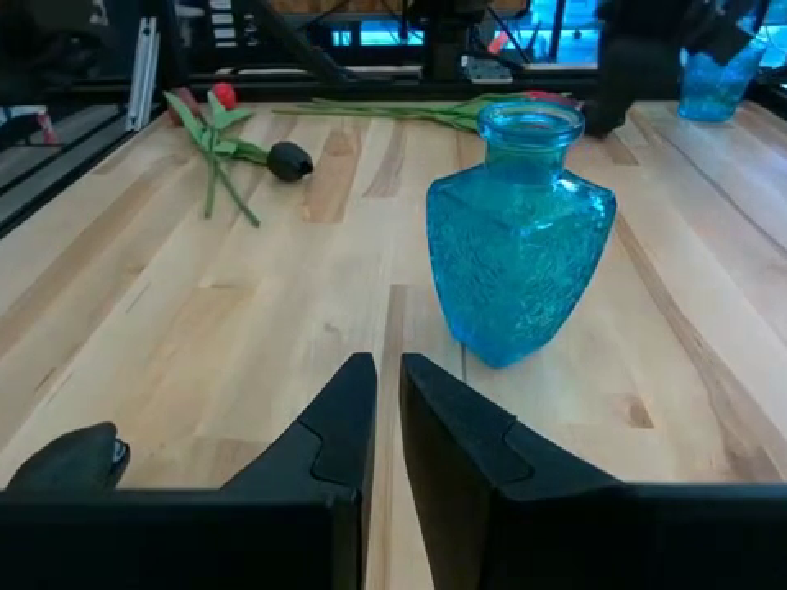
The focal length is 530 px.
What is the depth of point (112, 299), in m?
0.35
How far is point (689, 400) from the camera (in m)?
0.26
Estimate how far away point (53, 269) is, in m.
0.39
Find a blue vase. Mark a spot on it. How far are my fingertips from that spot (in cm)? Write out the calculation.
Where the fingertips would meet: at (398, 380), depth ≈ 10.9 cm
Blue vase: at (518, 228), depth ≈ 22.6 cm
Ahead = object depth - fingertip depth = 22.6 - 10.9 = 11.7 cm
Right of the fingertips ≈ 6.3 cm
Down from the fingertips ≈ -4.4 cm
Distance = √(ahead² + right² + down²) = √(11.7² + 6.3² + (-4.4)²) = 14.0 cm
